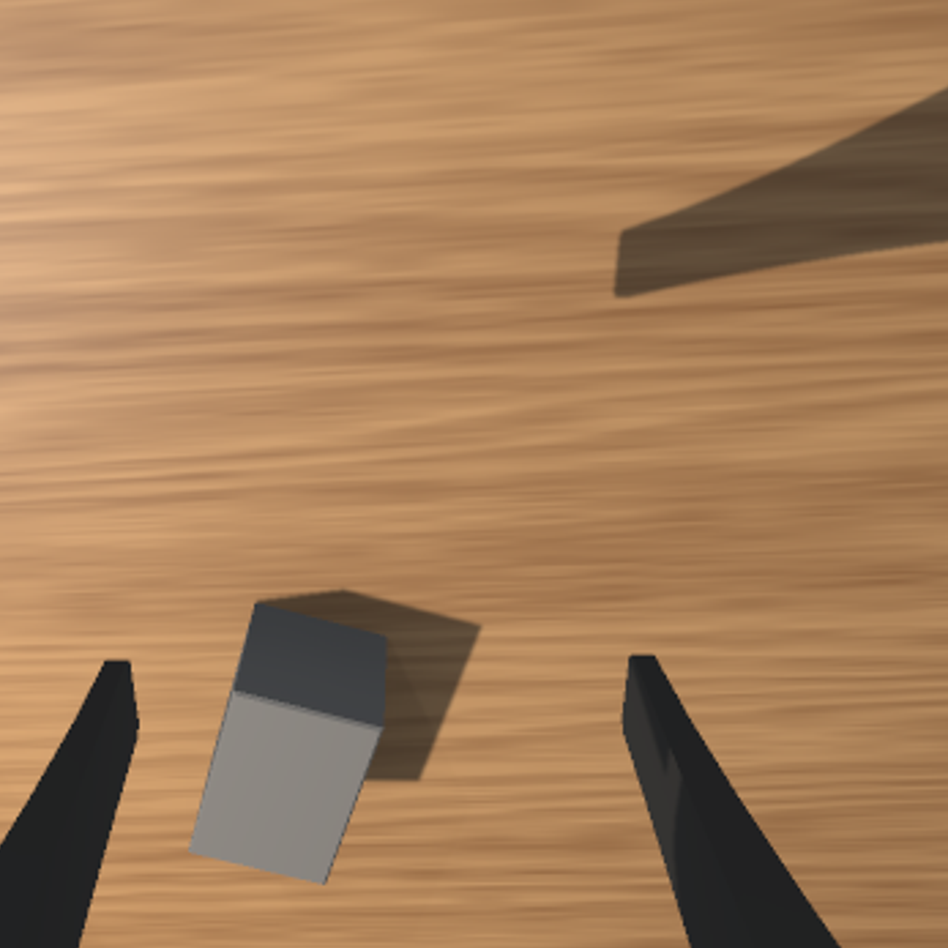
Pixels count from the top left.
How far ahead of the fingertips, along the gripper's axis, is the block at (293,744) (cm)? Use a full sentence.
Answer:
In the gripper's forward direction, the gap from the tips to the block at (293,744) measures 9.5 cm.
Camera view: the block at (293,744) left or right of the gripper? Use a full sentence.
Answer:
The block at (293,744) is positioned to the gripper's left.
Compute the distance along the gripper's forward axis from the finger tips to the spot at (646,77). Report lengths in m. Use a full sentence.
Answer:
The along-axis distance from the fingertips to the spot at (646,77) works out to 0.139 m.
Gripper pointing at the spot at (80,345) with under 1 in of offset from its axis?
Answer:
Nope.
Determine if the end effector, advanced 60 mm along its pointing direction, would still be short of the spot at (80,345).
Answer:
Yep.
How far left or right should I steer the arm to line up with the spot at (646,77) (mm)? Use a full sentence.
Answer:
In the left-right direction, the spot at (646,77) is displaced from the claw by 66 mm to the right.
